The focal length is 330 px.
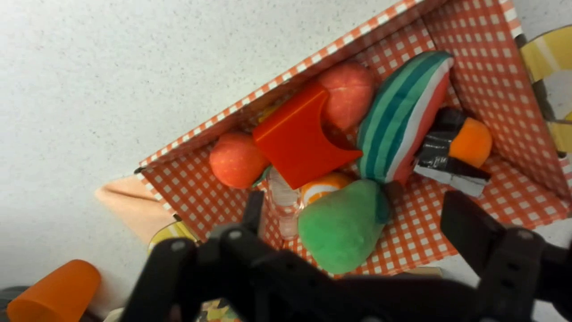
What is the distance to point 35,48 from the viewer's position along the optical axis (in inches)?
12.86

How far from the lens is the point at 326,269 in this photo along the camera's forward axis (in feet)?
0.885

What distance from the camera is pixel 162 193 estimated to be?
26.2 centimetres

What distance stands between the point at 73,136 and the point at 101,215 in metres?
0.108

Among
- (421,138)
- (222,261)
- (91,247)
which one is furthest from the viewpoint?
(91,247)

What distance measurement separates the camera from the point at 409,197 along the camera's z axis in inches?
11.80

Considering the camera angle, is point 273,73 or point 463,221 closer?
point 463,221

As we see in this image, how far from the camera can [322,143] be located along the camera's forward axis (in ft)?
0.861

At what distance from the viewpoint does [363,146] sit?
272 millimetres

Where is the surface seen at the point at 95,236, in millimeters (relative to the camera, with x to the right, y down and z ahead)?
(-253, 98, 433)

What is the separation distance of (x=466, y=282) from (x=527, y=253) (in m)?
0.325

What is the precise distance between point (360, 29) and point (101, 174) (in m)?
0.341

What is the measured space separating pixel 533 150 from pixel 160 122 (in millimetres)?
325

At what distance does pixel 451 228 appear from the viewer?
15.0 cm

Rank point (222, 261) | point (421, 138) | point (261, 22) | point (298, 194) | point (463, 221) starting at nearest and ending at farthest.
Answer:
point (222, 261), point (463, 221), point (421, 138), point (261, 22), point (298, 194)

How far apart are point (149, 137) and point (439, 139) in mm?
285

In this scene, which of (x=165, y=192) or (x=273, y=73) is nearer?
(x=165, y=192)

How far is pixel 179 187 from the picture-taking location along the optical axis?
0.275m

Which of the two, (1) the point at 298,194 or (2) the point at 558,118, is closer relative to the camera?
(2) the point at 558,118

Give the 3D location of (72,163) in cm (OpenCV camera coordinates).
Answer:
(-25.2, 0.2, 38.5)

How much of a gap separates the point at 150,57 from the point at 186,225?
0.166m

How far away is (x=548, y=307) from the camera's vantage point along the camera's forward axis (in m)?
0.366

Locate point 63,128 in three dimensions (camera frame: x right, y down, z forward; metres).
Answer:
(-0.249, -0.037, 0.365)
